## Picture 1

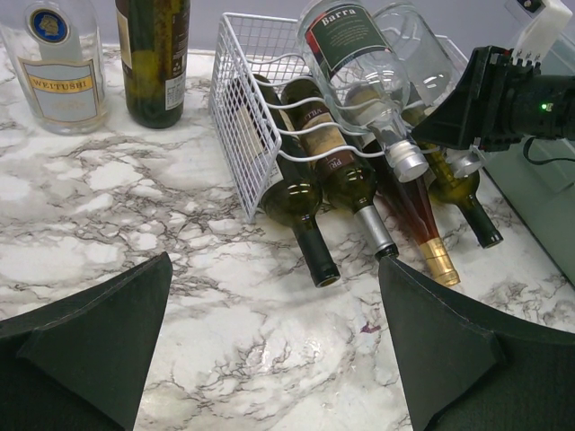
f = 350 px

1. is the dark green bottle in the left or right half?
left
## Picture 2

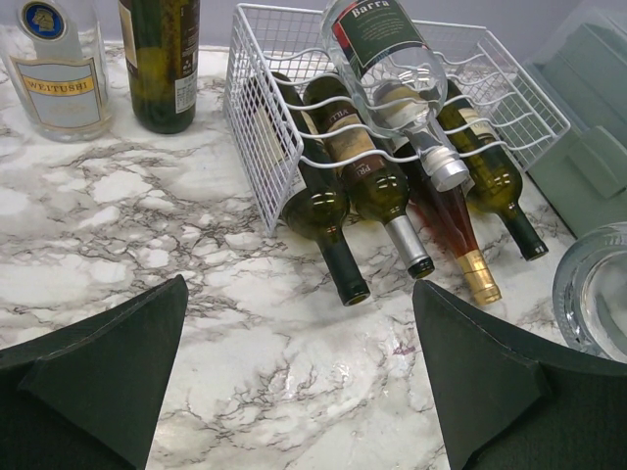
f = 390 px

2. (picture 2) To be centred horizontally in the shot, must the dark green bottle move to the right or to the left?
right
